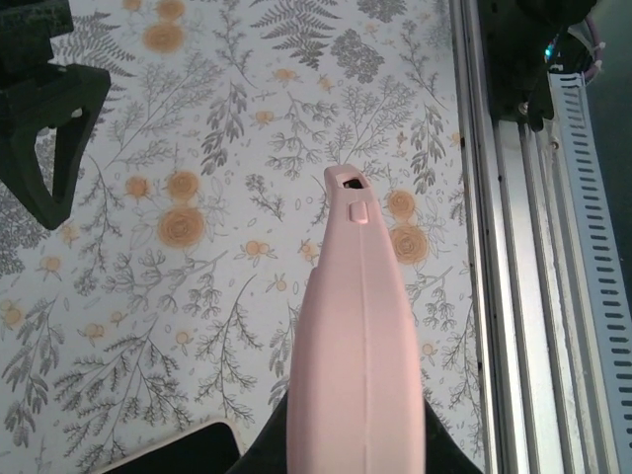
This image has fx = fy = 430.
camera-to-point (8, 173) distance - 0.180 m.
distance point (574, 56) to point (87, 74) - 0.522 m.
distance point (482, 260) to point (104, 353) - 0.333 m.
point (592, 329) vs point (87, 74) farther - Point (592, 329).
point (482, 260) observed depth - 0.394 m.
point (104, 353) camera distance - 0.342 m.
